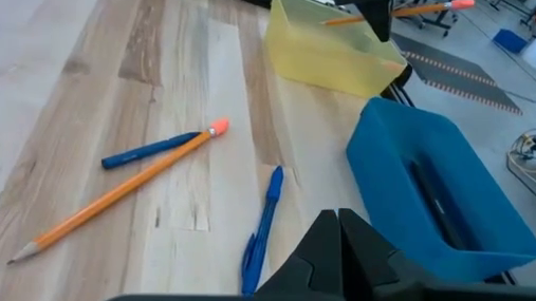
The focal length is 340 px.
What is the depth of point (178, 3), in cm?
47.4
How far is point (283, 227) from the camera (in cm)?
28.3
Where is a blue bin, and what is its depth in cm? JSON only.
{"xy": [404, 135], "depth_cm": 40.7}
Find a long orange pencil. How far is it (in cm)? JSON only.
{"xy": [103, 203], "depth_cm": 22.8}
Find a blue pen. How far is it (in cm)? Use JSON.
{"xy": [256, 249], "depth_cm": 24.9}
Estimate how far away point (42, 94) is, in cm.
27.4
